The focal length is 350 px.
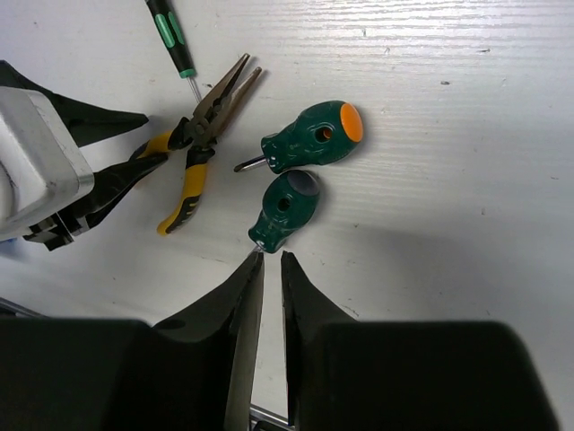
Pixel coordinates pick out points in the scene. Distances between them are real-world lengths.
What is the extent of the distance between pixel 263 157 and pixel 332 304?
0.166m

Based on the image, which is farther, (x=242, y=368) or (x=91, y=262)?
(x=91, y=262)

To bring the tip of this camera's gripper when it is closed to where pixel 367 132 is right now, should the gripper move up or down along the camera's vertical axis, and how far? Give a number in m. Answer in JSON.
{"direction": "up", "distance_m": 0.069}

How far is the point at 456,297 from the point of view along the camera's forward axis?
221 millimetres

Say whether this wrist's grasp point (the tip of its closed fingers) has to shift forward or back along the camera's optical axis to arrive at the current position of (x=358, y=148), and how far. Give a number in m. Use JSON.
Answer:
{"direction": "forward", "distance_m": 0.064}

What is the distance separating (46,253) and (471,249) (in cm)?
44.6

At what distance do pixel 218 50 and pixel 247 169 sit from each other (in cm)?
8.0

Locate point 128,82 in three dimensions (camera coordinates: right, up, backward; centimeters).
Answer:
(-12.3, 10.8, -27.1)

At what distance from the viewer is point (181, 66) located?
23.7 cm

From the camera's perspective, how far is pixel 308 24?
0.201 metres

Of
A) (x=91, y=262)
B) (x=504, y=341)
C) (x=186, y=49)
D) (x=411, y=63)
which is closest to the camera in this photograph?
(x=504, y=341)

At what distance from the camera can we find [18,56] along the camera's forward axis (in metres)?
0.313

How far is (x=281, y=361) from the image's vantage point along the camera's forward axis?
1.010ft

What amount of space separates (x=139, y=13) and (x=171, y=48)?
4.3 cm

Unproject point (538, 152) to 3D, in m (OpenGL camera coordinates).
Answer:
(0.127, 0.035, -0.176)

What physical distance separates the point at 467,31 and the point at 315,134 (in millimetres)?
89

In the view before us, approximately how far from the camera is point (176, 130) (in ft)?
0.832

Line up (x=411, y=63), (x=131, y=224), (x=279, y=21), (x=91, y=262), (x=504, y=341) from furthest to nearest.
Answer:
(x=91, y=262) → (x=131, y=224) → (x=279, y=21) → (x=411, y=63) → (x=504, y=341)

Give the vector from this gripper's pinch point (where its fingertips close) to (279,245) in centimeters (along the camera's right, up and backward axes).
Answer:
(0.1, 0.0, -9.2)

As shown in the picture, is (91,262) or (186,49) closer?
(186,49)

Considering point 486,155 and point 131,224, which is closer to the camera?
point 486,155

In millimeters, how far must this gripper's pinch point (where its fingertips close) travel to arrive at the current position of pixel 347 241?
102

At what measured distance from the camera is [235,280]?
0.108 m

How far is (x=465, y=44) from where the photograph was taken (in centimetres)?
17.3

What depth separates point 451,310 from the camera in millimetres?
225

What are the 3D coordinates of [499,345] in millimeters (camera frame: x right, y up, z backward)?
(20, -11, -32)

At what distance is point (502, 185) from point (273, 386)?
0.839ft
